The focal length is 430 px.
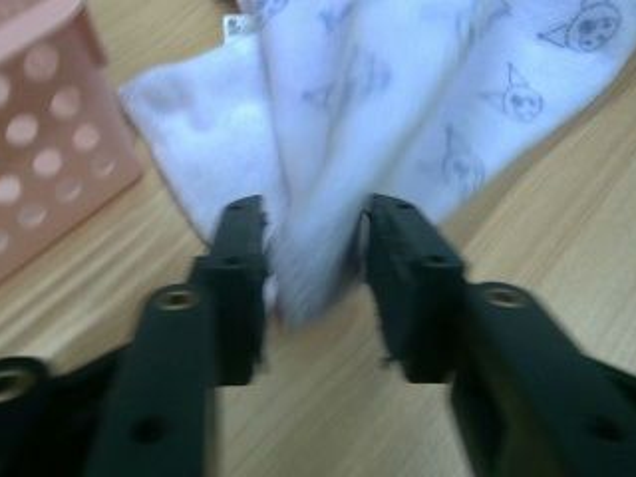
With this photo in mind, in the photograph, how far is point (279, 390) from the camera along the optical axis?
14.2 cm

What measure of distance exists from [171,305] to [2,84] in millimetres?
83

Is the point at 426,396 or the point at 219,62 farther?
the point at 219,62

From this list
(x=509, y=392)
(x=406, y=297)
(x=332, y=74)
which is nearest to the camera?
(x=509, y=392)

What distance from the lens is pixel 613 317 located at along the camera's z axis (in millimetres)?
160

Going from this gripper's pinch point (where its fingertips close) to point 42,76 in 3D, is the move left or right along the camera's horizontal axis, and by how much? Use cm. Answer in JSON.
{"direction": "left", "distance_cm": 7.8}

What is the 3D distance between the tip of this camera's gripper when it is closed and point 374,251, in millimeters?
14

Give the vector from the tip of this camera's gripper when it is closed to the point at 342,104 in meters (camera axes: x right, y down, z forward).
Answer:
(0.007, -0.047, 0.034)

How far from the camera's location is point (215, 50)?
197 millimetres

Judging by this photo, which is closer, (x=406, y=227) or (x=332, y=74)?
(x=406, y=227)

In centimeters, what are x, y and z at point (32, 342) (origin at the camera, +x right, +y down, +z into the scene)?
(-10.2, 3.7, 14.6)

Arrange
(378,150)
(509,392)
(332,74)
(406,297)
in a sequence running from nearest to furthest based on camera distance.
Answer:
1. (509,392)
2. (406,297)
3. (378,150)
4. (332,74)

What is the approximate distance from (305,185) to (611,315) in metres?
0.119

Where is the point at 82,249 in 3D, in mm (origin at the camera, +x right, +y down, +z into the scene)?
(-94, 4, 165)

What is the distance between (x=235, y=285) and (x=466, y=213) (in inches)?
4.96

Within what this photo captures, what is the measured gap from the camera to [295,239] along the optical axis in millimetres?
121

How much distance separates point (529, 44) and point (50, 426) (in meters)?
0.226

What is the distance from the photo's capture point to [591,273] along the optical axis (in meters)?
0.169

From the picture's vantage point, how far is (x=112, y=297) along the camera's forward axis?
0.156m

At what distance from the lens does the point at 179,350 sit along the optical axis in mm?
63

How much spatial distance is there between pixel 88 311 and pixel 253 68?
4.94 inches

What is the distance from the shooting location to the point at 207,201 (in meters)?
0.174

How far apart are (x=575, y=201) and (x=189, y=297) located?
0.557 ft

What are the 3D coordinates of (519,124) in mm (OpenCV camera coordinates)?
(85, -48, 189)

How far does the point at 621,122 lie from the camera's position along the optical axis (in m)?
0.208

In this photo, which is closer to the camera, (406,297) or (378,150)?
(406,297)

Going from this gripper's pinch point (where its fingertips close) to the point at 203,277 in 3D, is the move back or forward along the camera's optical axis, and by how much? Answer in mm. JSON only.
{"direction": "back", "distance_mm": 32}
